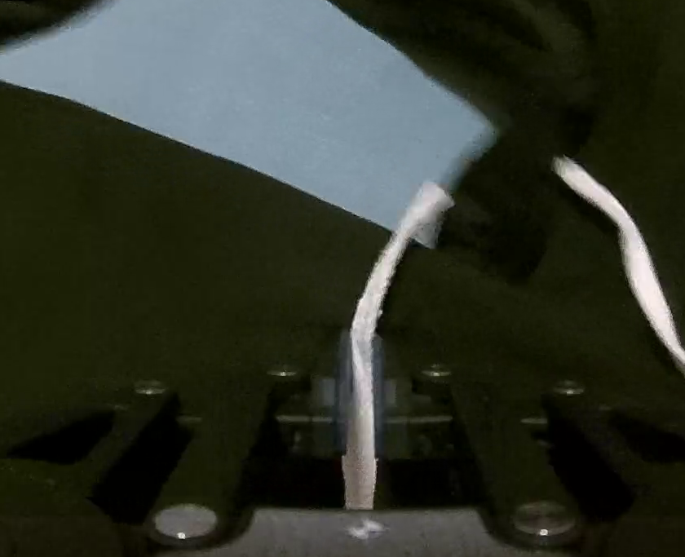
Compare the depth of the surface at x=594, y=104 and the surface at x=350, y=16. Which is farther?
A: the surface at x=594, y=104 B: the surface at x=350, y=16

B

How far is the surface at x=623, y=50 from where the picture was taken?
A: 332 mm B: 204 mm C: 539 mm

B

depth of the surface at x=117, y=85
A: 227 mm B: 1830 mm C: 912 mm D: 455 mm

A

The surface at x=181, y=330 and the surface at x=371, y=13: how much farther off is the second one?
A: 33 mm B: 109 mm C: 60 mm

C

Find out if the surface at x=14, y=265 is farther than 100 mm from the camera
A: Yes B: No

A

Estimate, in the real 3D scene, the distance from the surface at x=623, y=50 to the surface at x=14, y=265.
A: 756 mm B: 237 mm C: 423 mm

B

